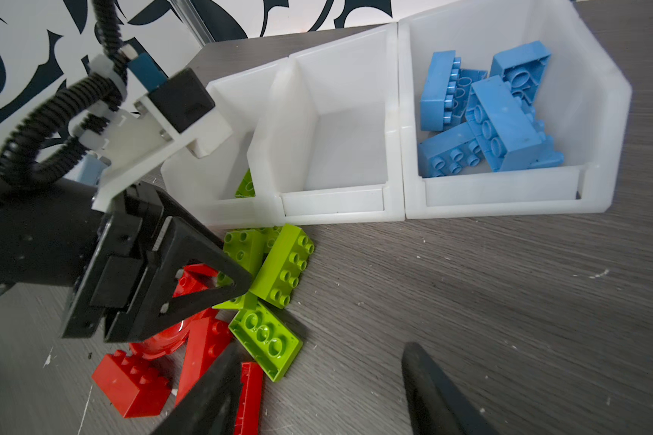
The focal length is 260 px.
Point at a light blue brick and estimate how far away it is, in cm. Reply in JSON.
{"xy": [515, 145], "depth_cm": 16.1}
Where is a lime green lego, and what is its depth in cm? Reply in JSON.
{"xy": [269, 342], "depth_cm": 20.4}
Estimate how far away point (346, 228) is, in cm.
24.8
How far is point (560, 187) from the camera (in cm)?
16.2
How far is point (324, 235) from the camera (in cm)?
25.2
